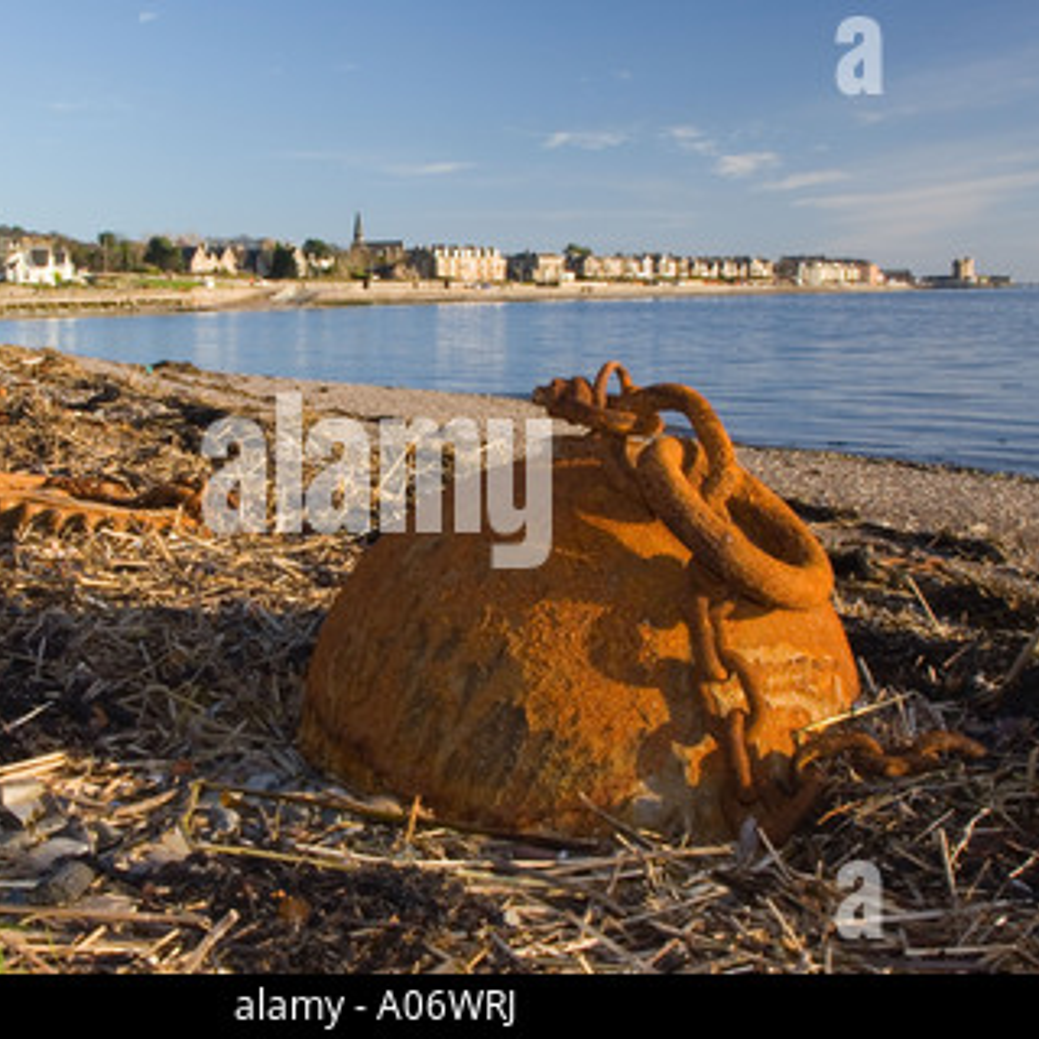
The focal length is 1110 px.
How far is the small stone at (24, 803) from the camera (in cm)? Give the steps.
Edge pixels: (0, 803), (43, 803)
Real span ≈ 13.6 cm
Span in the image = 43 − 0 = 43 px
Depth = focal length × real span / span in the image = 1110 × 13.6 / 43 = 351.1 cm
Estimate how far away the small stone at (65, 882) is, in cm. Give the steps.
Edge pixels: (41, 904), (91, 864)
Real span ≈ 16.9 cm
Span in the image = √((91 − 41)² + (904 − 864)²) = 64 px
Depth = focal length × real span / span in the image = 1110 × 16.9 / 64 = 293.1 cm
